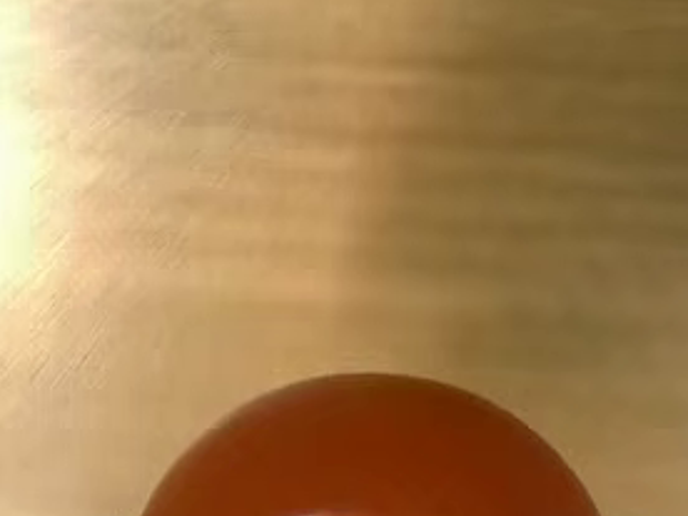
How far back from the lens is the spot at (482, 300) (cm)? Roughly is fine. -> Estimated at 13 cm.
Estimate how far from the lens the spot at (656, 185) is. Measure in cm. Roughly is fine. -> Close to 12 cm.
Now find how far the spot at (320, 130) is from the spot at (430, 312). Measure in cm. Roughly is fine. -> Close to 3 cm.
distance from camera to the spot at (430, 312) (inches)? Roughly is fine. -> The depth is 5 in.
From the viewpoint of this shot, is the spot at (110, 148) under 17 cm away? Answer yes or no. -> yes
